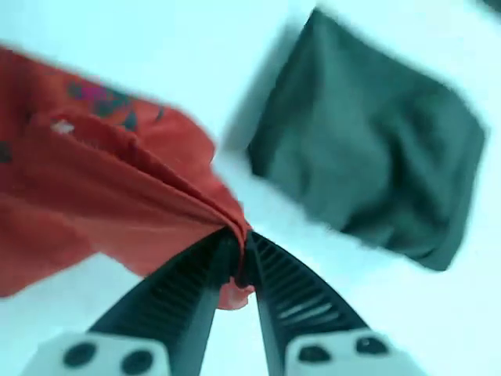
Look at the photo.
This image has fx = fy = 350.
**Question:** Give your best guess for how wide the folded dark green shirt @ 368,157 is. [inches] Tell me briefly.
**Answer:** Just about 6.9 in.

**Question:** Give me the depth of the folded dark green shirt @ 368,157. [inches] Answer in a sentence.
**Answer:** It's roughly 10.0 in from the lens.

